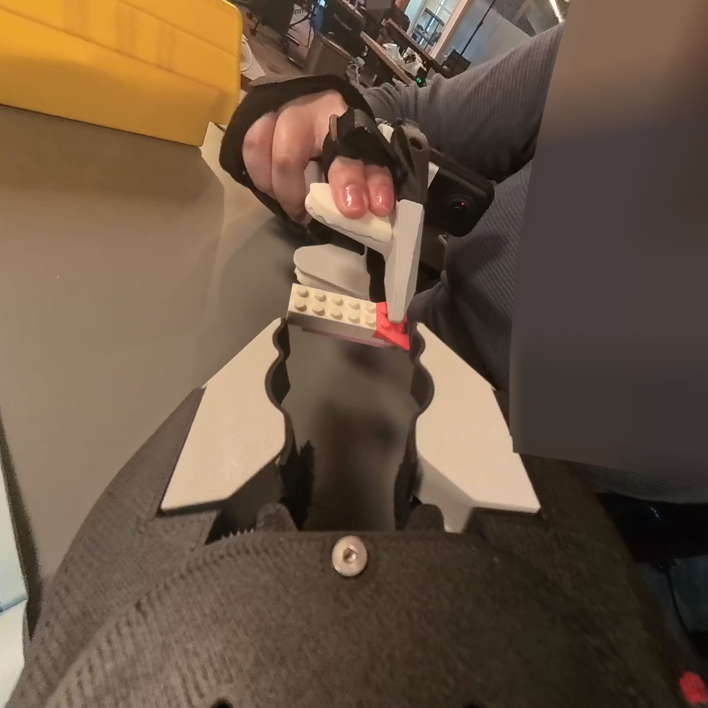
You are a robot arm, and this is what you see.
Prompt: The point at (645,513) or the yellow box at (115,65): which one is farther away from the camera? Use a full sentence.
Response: Out of the point at (645,513) and the yellow box at (115,65), the one further from the camera is the point at (645,513).

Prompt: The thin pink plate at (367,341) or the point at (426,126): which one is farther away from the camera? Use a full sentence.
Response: Out of the thin pink plate at (367,341) and the point at (426,126), the one further from the camera is the point at (426,126).

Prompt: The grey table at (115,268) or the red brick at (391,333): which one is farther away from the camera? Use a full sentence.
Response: Out of the grey table at (115,268) and the red brick at (391,333), the one further from the camera is the grey table.

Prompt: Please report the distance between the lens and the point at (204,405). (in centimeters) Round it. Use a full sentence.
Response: From the lens, the point at (204,405) is about 9cm away.

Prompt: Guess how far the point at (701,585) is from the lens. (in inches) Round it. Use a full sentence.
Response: In camera coordinates, the point at (701,585) has a depth of 56in.

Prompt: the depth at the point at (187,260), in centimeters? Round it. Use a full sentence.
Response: In camera coordinates, the point at (187,260) has a depth of 19cm.

